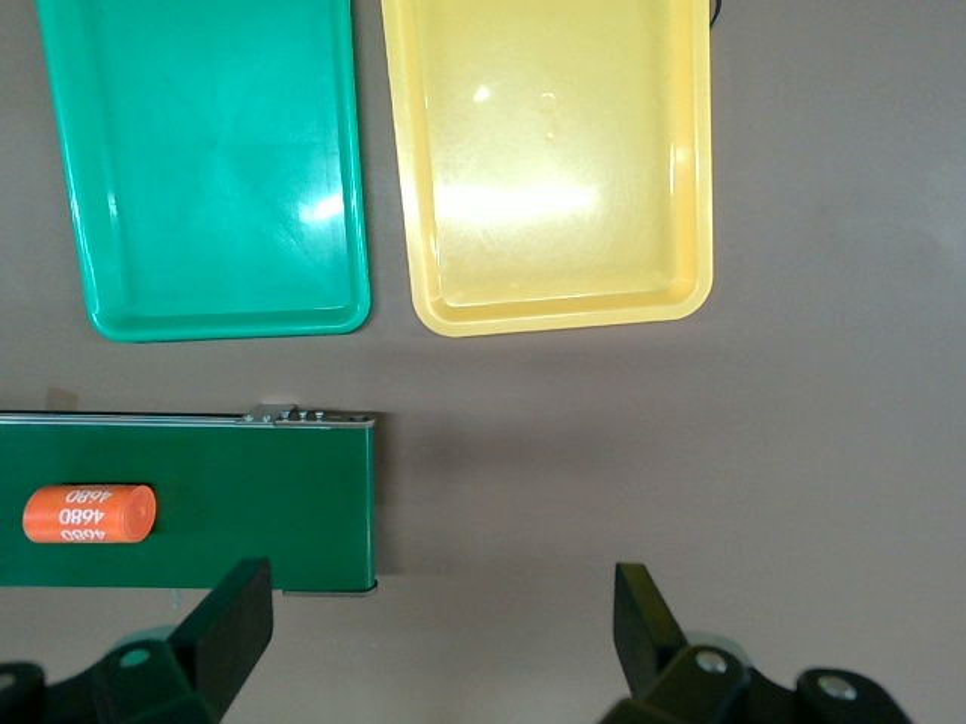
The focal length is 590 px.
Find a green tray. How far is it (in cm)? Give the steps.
Position in the image: (206, 112)
Edge pixels: (66, 175), (359, 155)
Apparent size = √((359 - 66)² + (175 - 155)²) = 294 px
Physical size ≈ 25.1 cm
Distance from the camera = focal length × physical size / apparent size = 590 × 25.1 / 294 = 50.4 cm
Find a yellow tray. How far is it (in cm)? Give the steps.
Position in the image: (554, 116)
Edge pixels: (401, 168), (710, 164)
Apparent size = √((710 - 401)² + (168 - 164)²) = 309 px
Physical size ≈ 26.5 cm
Distance from the camera = focal length × physical size / apparent size = 590 × 26.5 / 309 = 50.6 cm
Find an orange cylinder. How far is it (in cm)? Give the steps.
Position in the image: (62, 513)
Edge pixels: (89, 484), (89, 542)
Apparent size = 542 - 484 = 58 px
Physical size ≈ 4.6 cm
Distance from the camera = focal length × physical size / apparent size = 590 × 4.6 / 58 = 46.8 cm
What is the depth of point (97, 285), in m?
0.516
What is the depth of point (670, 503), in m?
0.574
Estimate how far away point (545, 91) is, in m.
0.507
